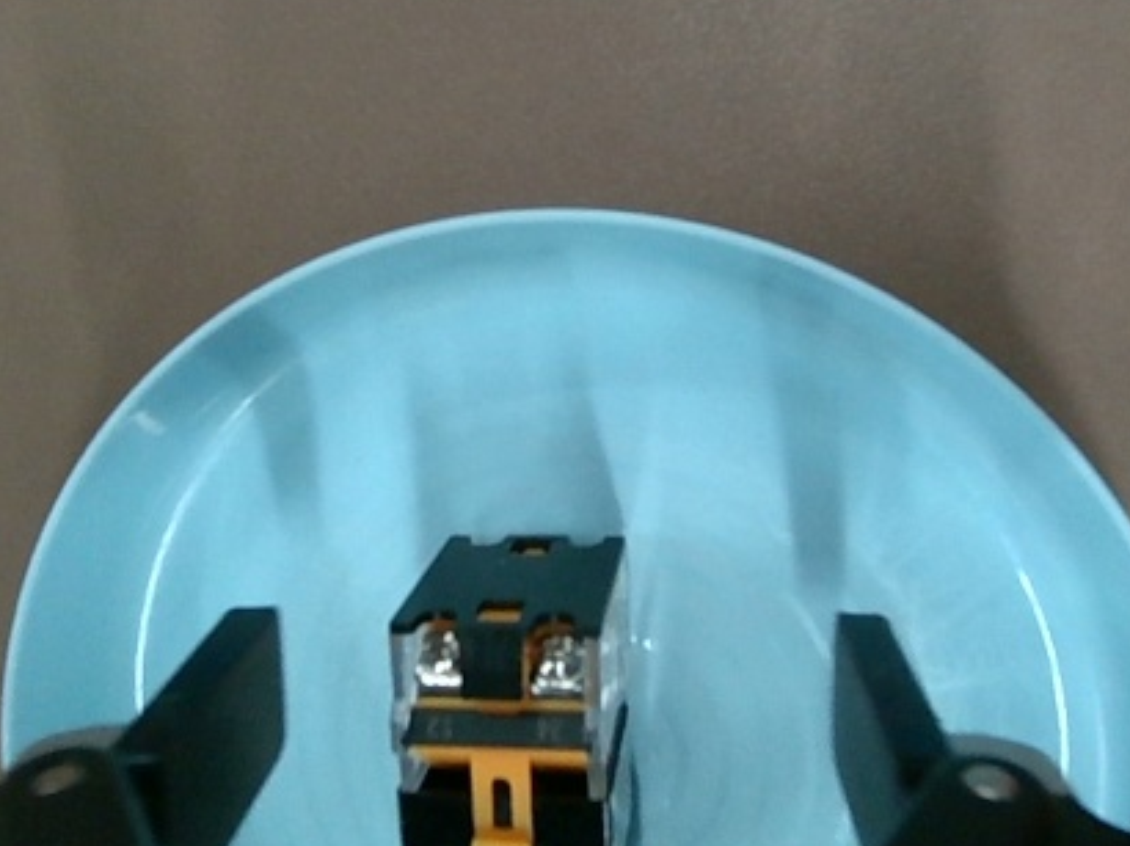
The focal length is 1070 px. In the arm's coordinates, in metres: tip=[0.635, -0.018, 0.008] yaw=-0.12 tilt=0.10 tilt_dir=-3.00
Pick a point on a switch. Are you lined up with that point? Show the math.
Switch: pixel (516, 717)
Spot straight below the gripper: (556, 682)
Error right in the image ≈ -0.003 m
Error up in the image ≈ 0.005 m, ignoring height (the point only appears below the landing spot because of the viewpoint)
Image right, in the arm's axes = (cos(yaw), sin(yaw)) = (cos(-0.12), sin(-0.12)) = (0.993, -0.120)
Image up, in the arm's axes = (-sin(yaw), cos(yaw)) = (0.120, 0.993)
Move = error right × image right + error up × image up = -0.003 × (0.993, -0.120) + 0.005 × (0.120, 0.993) = (-0.002, 0.005) m
Target = tip + move = (0.635, -0.018) + (-0.002, 0.005) = (0.633, -0.013) m
Length of the move = √((-0.002)² + 0.005²) = 0.005 m
Lined up (within 0.02 m)? 0.005 < 0.02, so yes
